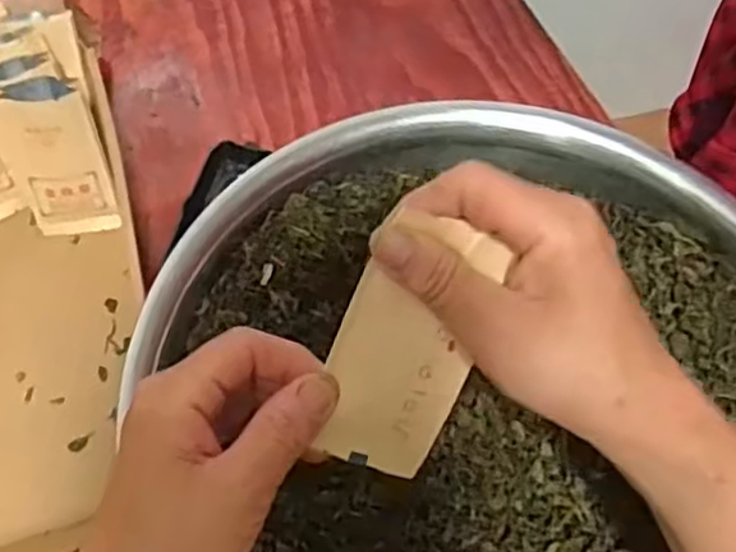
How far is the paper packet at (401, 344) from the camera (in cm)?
32.1
